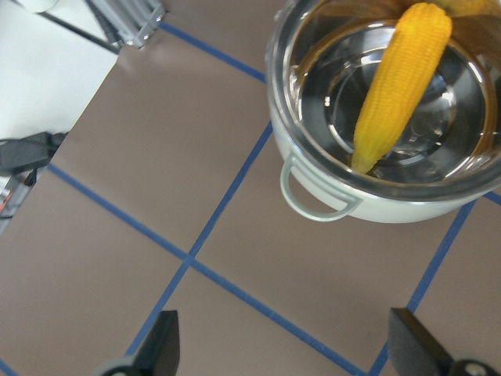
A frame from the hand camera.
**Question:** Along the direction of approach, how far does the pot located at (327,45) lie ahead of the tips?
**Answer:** 0.243 m

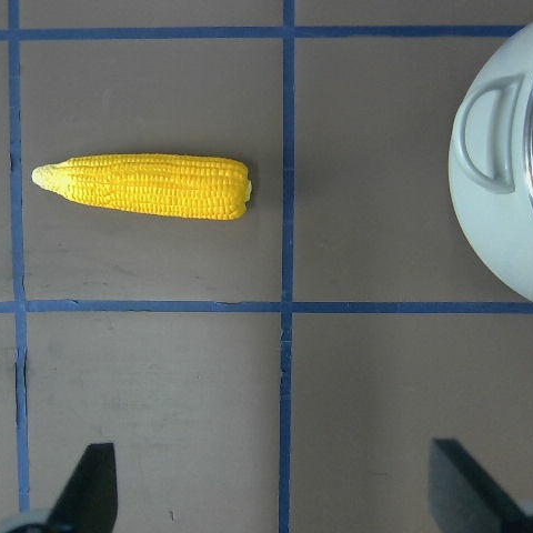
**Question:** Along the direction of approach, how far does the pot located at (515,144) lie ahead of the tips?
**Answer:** 0.183 m

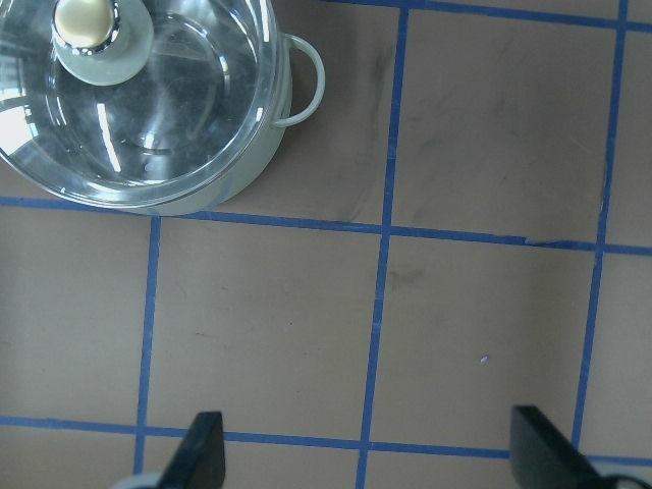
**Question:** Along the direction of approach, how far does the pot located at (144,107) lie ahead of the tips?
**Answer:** 0.243 m

